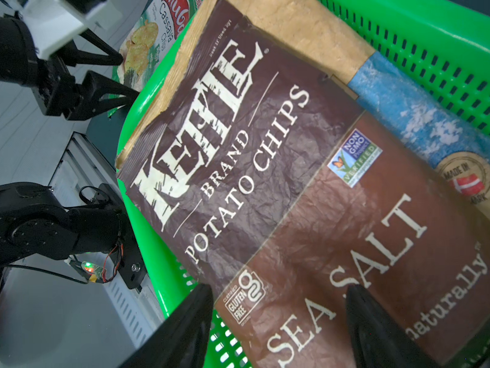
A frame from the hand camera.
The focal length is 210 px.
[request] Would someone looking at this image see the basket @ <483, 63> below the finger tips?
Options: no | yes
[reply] no
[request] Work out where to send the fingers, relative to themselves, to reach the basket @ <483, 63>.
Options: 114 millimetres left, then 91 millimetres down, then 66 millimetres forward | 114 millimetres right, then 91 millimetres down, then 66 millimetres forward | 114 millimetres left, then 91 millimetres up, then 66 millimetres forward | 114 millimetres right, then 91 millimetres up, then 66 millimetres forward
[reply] 114 millimetres right, then 91 millimetres up, then 66 millimetres forward
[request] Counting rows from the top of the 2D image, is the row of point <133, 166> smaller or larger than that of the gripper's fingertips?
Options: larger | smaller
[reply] smaller
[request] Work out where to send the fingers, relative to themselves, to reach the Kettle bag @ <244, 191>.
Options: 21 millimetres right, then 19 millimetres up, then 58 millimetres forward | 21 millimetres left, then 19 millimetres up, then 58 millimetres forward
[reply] 21 millimetres left, then 19 millimetres up, then 58 millimetres forward
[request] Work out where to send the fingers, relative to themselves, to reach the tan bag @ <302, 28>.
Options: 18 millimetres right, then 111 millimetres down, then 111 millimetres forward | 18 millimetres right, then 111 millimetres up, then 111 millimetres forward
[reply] 18 millimetres right, then 111 millimetres up, then 111 millimetres forward
